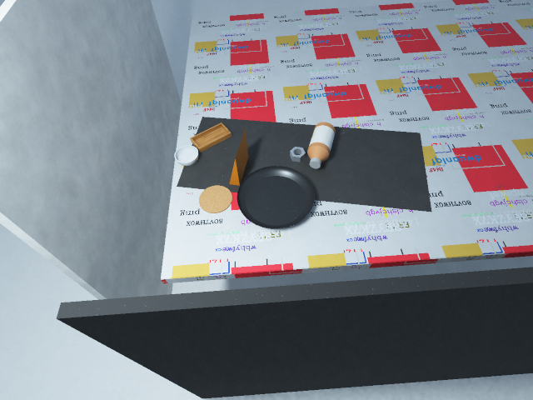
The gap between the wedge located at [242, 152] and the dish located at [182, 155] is 11.0cm.
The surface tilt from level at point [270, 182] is 0°.
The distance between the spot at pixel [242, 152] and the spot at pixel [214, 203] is 15.6cm.
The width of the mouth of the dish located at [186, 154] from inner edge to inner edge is 6.3cm.
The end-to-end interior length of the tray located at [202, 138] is 10.2cm.
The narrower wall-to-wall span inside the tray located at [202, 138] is 4.7cm.
